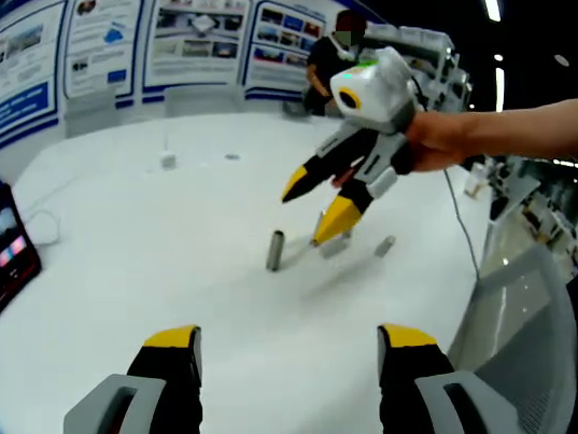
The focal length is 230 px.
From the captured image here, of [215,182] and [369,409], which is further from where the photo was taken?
[215,182]

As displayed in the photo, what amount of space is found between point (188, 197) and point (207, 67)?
200.2 centimetres

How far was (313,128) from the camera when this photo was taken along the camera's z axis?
40.21 inches

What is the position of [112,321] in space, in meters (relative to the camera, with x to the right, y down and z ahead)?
(-0.186, 0.109, 0.169)

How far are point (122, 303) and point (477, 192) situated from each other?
3.783ft

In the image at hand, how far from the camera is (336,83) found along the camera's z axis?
0.193 meters

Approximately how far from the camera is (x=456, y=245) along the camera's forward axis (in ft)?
1.359

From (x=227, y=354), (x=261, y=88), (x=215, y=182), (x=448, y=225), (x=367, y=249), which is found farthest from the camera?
(x=261, y=88)

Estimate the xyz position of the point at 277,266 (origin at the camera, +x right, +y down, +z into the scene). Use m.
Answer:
(-0.014, 0.061, 0.276)

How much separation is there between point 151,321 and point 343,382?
7.95 inches

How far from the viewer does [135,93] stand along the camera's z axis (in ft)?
4.703

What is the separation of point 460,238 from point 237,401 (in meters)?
0.557

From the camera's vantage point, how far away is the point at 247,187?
1.445ft

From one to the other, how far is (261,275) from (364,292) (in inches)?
5.29

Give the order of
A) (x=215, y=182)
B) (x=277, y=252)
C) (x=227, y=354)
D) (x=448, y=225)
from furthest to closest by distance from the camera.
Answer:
1. (x=448, y=225)
2. (x=215, y=182)
3. (x=277, y=252)
4. (x=227, y=354)

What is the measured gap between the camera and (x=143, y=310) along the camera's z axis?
0.193 m

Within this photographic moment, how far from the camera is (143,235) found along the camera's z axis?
281mm

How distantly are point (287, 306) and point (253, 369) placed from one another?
0.276 feet

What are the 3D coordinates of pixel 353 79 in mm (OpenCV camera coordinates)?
(59, -125, 175)

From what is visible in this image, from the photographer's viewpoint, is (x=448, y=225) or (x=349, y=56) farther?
(x=349, y=56)

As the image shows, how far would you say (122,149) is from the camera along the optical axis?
0.527 meters

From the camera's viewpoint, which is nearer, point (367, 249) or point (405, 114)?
point (405, 114)

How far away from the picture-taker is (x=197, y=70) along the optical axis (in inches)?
66.10
